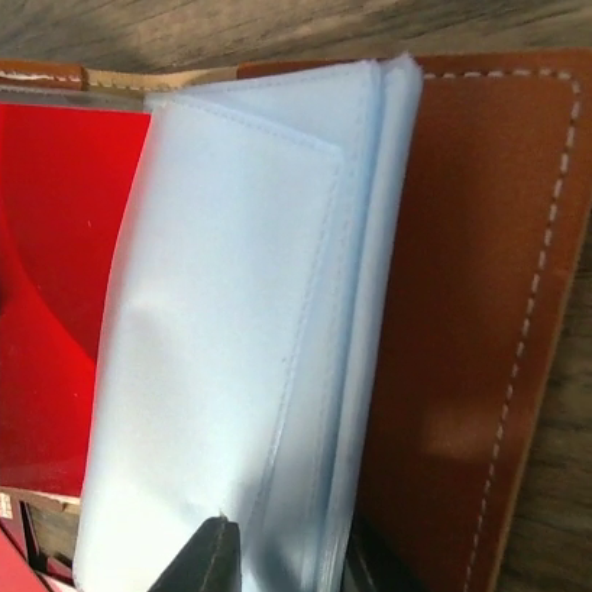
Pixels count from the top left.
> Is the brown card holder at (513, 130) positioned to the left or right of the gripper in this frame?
right
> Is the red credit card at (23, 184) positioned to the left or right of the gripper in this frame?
left
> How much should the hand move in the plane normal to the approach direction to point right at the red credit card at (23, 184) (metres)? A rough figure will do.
left by 0.06, then up by 0.05
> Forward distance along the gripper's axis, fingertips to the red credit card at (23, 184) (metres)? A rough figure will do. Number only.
0.05
